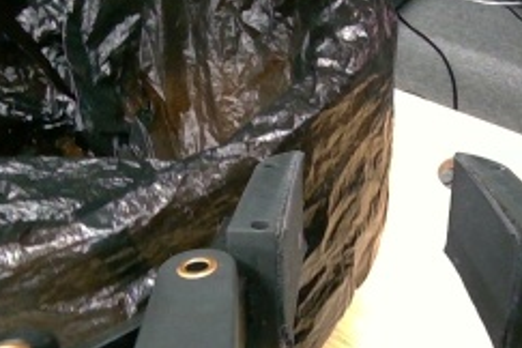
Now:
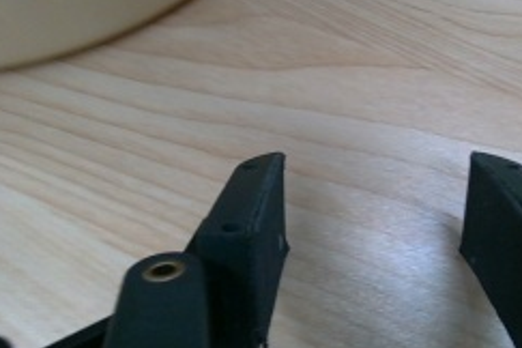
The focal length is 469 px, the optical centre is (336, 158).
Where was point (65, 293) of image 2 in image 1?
out of view
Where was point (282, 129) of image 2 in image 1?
out of view
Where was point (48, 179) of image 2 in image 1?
out of view
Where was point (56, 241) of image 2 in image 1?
out of view
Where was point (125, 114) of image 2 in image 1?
out of view
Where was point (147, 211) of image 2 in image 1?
out of view
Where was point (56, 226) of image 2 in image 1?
out of view
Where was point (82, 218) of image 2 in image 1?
out of view
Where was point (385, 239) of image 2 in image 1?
out of view
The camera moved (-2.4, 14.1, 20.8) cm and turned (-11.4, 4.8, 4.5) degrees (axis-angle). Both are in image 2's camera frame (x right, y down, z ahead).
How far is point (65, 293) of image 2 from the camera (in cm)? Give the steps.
Match in image 1: out of view, so can't triangulate
Depth ≈ 10.7 cm
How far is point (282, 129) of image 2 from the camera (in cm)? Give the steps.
Match in image 1: out of view, so can't triangulate
Depth ≈ 12.9 cm
